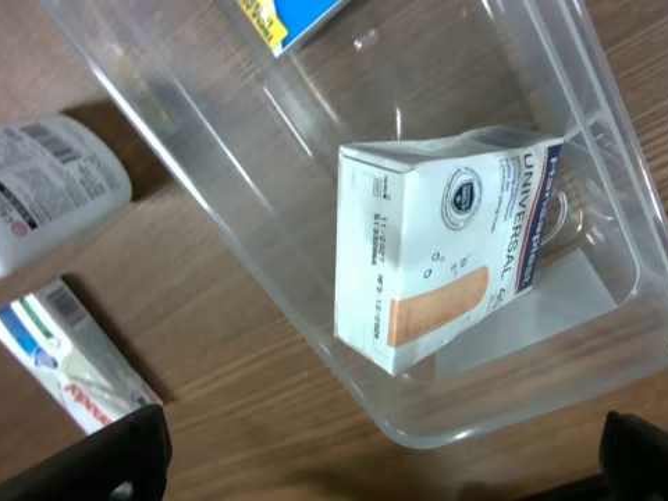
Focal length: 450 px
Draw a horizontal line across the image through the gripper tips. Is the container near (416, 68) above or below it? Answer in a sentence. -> In the image, the container near (416, 68) is above the gripper tips.
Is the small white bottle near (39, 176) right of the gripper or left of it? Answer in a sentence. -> In this image, the small white bottle near (39, 176) sits on the gripper's left.
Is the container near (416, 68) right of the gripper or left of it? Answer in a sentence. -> In this image, the container near (416, 68) sits on the gripper's right.
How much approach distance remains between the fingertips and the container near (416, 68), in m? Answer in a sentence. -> In the pointing direction, the distance still to close between the jaws and the container near (416, 68) is 0.167m.
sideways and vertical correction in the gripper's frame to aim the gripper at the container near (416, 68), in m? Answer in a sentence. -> Aligning the claw with the container near (416, 68) in the gripper frame takes 0.011m to the right and 0.060m up.
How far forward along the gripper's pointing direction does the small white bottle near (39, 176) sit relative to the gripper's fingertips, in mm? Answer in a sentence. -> Only counting the approach direction, the small white bottle near (39, 176) is forward of the fingertip plane by 128mm.
